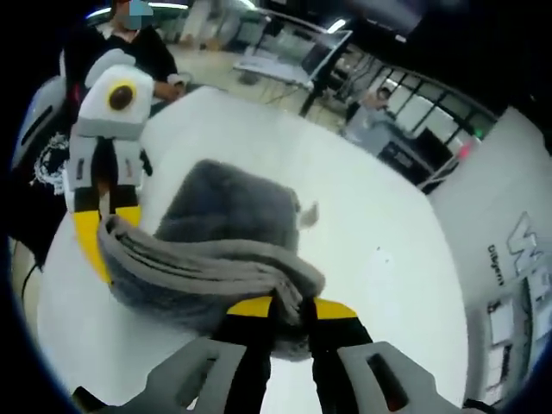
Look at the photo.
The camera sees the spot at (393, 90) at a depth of 419.4 cm.
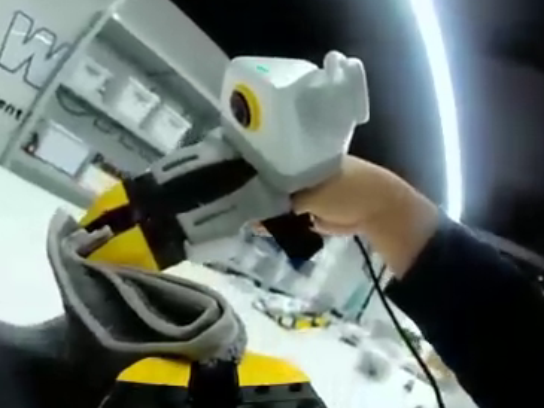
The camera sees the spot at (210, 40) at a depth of 333.7 cm.
